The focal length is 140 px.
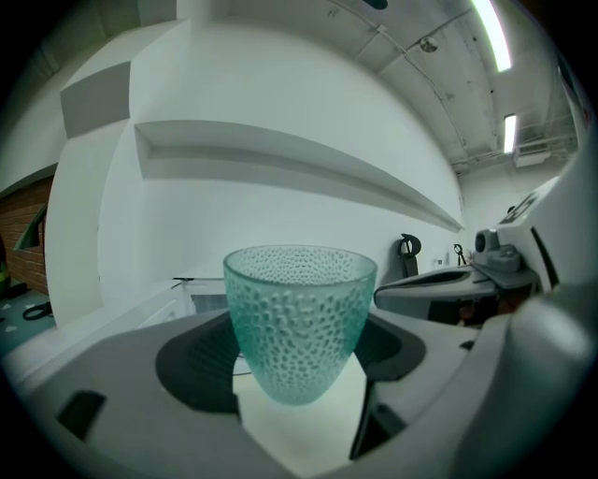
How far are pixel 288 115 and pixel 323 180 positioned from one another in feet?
1.12

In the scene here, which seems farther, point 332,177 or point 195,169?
point 332,177

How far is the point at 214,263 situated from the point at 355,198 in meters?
0.77

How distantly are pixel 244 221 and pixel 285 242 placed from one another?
0.19 meters

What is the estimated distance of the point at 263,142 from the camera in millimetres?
484

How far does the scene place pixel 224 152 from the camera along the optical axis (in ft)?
1.61

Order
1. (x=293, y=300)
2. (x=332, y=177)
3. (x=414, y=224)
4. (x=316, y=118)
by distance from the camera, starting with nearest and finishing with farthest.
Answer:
(x=293, y=300)
(x=316, y=118)
(x=332, y=177)
(x=414, y=224)

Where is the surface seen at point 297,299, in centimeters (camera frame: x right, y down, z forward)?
(0.0, 1.8, 3.9)

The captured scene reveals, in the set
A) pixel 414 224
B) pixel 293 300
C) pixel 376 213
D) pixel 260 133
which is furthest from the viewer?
pixel 414 224

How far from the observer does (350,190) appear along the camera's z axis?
2.461ft

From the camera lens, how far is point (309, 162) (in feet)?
2.09

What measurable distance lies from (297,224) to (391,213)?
747 mm

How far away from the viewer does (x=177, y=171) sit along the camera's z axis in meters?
0.41

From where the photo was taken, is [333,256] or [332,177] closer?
[333,256]

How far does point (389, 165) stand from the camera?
68.7 cm

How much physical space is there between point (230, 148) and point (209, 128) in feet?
0.44

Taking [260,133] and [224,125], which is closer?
[224,125]

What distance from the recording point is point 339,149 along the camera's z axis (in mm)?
532

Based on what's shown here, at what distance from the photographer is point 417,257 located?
3.571 feet

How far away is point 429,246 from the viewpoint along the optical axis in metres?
1.24

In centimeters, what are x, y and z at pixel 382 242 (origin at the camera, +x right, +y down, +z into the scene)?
(55.2, 2.3, 85.3)

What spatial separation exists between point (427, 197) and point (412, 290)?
4.550 ft

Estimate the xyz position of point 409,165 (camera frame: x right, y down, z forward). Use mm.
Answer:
(828, -556, 824)
